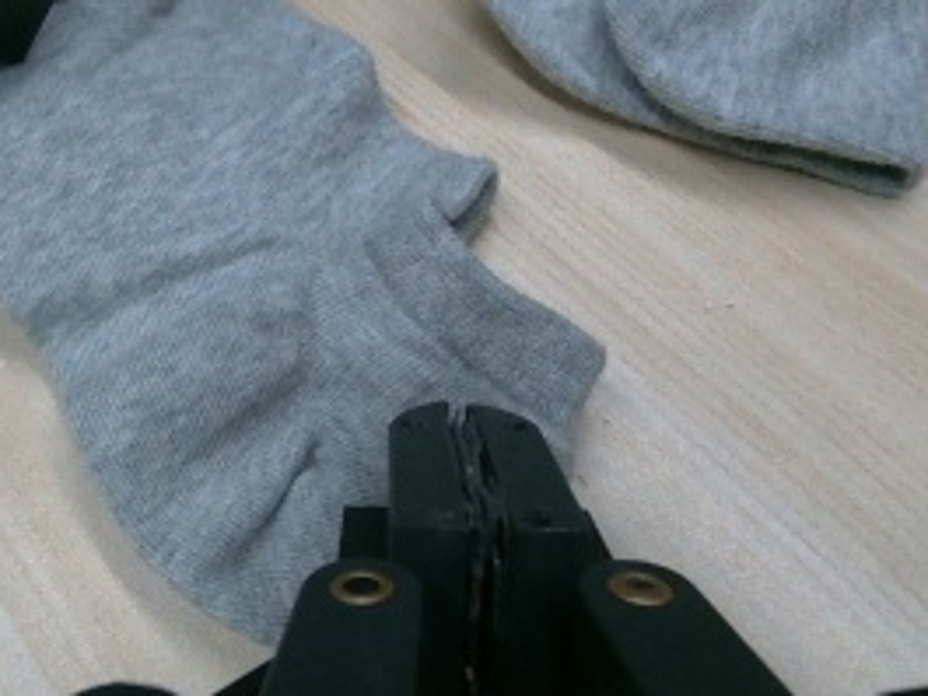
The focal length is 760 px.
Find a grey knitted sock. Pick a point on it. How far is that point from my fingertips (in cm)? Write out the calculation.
Where the fingertips would meet: pixel (451, 463), depth ≈ 11.2 cm
Grey knitted sock: pixel (197, 208), depth ≈ 11.9 cm
Forward = object depth - fingertip depth = 11.9 - 11.2 = 0.7 cm
Right of the fingertips ≈ -3.9 cm
Down from the fingertips ≈ -3.9 cm
Total distance = √(forward² + right² + down²) = √(0.7² + (-3.9)² + (-3.9)²) = 5.6 cm
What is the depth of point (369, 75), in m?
0.136
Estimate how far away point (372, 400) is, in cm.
10.0
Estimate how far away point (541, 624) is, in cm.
7.3
